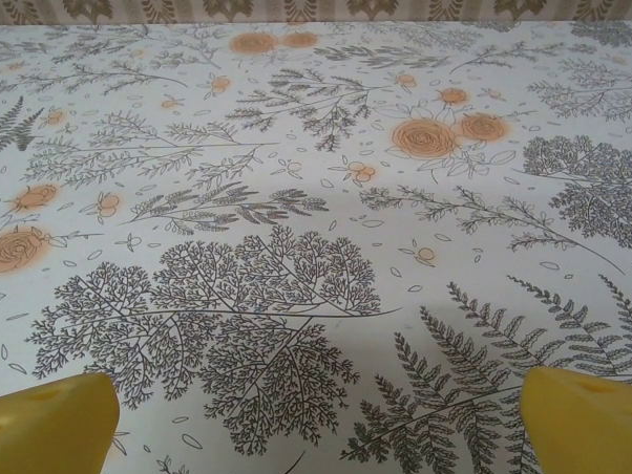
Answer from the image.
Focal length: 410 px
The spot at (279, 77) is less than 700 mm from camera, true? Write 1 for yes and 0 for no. 1
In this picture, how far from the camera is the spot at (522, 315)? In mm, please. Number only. 181
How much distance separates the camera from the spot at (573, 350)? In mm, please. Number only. 170
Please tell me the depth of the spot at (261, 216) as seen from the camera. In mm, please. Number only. 221
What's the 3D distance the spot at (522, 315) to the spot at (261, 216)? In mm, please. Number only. 135
